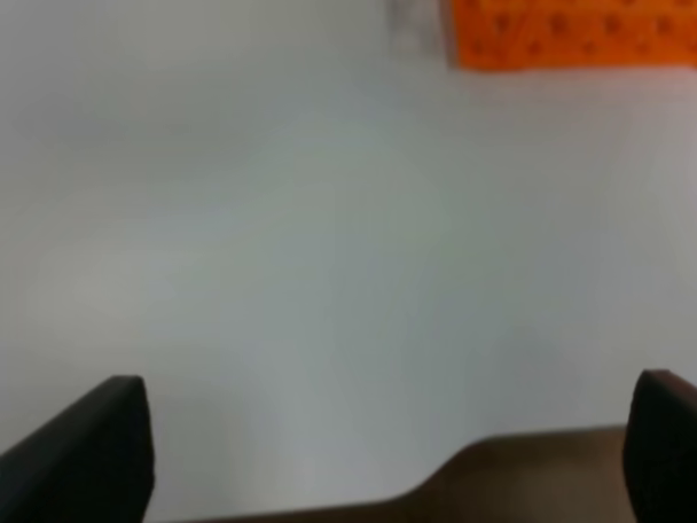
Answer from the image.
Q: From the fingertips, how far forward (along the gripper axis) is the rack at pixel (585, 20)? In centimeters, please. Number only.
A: 32.7
